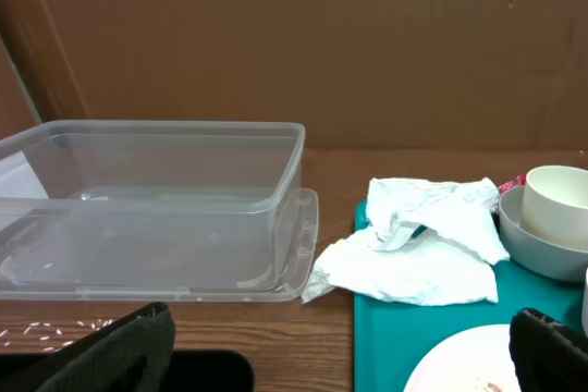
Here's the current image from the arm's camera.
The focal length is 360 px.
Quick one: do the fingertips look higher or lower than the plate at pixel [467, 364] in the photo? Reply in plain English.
In the photo, the fingertips appear higher than the plate at pixel [467, 364].
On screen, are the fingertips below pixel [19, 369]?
No.
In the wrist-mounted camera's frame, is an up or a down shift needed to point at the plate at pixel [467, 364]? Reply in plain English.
Nudge it down.
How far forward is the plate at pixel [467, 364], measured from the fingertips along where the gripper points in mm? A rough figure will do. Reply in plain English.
Around 97 millimetres forward.
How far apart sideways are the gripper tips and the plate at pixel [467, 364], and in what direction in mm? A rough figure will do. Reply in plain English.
Estimate: 86 millimetres right.
